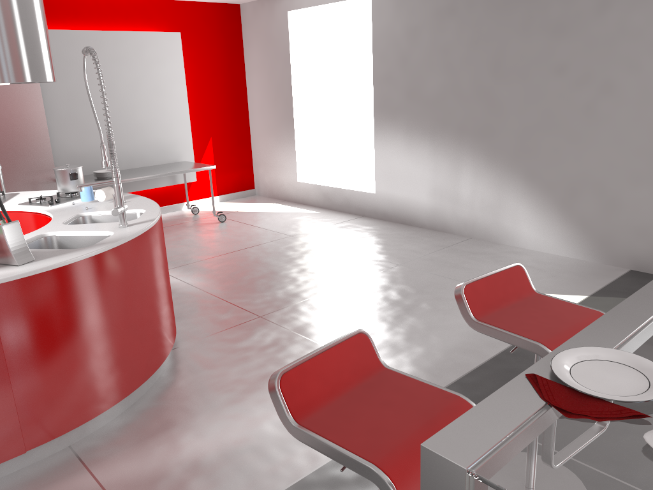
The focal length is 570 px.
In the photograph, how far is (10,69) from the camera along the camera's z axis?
3453 millimetres

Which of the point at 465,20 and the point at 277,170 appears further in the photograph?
the point at 277,170

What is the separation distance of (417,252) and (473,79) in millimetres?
1692

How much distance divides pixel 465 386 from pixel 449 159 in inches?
124

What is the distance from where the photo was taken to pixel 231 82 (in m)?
7.70

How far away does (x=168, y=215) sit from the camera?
286 inches

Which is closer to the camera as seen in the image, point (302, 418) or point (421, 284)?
point (302, 418)

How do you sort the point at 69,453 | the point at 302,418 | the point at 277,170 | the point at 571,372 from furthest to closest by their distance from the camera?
the point at 277,170 → the point at 69,453 → the point at 302,418 → the point at 571,372

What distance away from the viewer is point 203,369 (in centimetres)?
330

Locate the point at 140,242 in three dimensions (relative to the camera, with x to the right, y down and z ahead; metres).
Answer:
(-0.96, -0.01, 2.92)

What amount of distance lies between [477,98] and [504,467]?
15.9 feet

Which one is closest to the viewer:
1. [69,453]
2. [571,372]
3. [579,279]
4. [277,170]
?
[571,372]

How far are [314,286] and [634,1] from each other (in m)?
3.18

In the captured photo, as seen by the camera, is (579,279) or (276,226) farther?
(276,226)

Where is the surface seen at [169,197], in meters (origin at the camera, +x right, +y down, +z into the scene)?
(-2.05, -0.62, 7.40)

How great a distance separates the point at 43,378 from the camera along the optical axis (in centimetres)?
246

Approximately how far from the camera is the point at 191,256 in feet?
18.0

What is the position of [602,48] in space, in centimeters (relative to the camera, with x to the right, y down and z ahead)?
(213, -152, 437)

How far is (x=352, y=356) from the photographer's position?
65.7 inches

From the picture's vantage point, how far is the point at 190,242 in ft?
19.5

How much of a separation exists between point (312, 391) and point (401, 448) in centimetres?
30

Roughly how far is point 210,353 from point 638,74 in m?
3.69

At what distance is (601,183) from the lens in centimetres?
460
